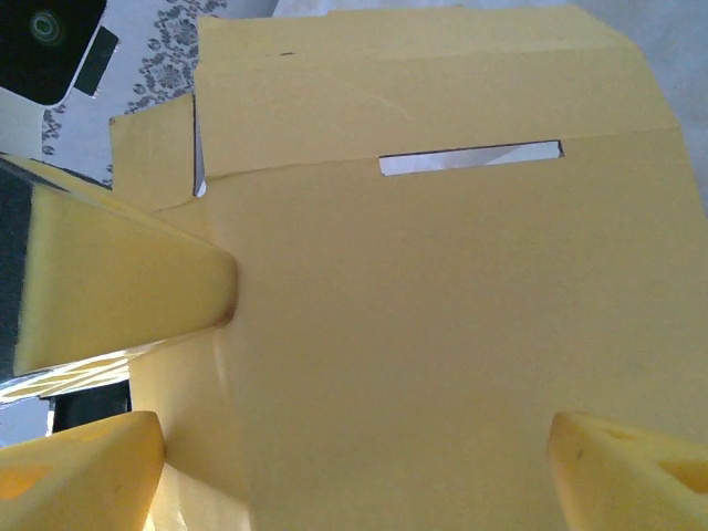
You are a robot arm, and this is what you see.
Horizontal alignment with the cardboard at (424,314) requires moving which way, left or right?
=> Confirmed: right.
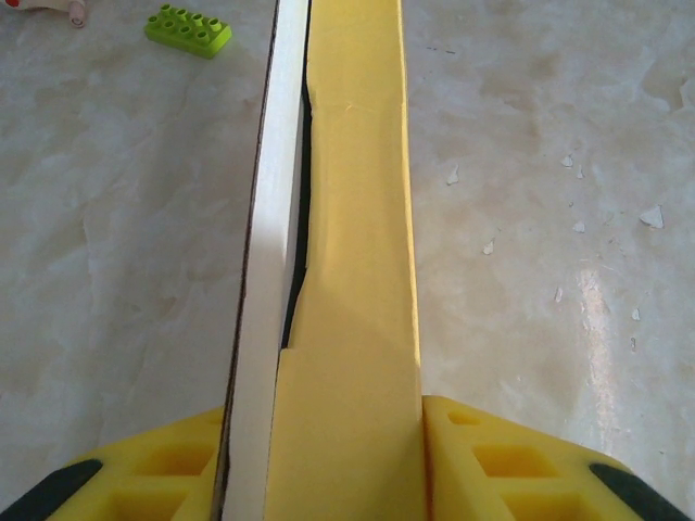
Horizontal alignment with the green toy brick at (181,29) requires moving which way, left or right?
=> Confirmed: left.
